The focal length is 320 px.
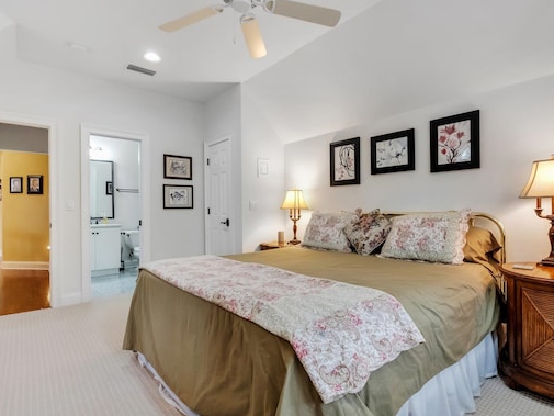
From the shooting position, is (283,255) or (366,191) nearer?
(283,255)

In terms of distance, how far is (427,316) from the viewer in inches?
60.2

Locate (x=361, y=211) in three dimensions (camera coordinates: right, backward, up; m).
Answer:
(0.89, -3.35, -0.04)

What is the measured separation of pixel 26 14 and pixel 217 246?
310cm

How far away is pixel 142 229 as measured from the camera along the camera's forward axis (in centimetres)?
440

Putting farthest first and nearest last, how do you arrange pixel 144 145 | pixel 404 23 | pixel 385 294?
pixel 144 145 > pixel 404 23 > pixel 385 294

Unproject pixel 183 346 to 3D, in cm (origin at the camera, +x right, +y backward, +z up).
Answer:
(-52, -178, -77)

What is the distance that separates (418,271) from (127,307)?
327 centimetres

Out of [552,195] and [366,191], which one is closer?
[552,195]

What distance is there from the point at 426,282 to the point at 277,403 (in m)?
1.10

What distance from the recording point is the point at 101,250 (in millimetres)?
5425

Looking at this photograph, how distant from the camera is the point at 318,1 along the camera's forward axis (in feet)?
8.13

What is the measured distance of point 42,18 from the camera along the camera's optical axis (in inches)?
110

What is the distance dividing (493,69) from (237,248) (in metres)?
3.21

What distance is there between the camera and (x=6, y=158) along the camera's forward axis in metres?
6.21

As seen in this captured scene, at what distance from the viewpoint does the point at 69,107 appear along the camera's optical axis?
3.93m

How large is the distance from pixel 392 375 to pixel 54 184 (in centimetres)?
407

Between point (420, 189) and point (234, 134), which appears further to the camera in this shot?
point (234, 134)

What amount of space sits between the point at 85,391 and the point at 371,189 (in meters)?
3.03

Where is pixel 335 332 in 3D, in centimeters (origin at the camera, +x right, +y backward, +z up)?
(22, -117, -46)

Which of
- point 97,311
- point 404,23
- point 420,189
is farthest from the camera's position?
point 97,311

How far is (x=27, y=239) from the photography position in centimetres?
623

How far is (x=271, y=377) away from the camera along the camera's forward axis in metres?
1.15
